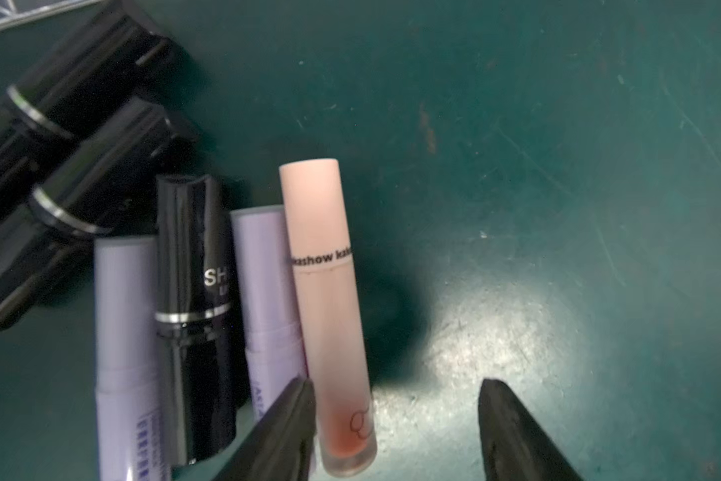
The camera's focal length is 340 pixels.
the pale pink tube at pixel 326,314 depth along approach from the fingertips: 1.6 cm.
TCP vertical move in camera frame for the pale pink tube at pixel 326,314: Up.
the pale pink tube at pixel 326,314 side relative to gripper (left/right): Left.
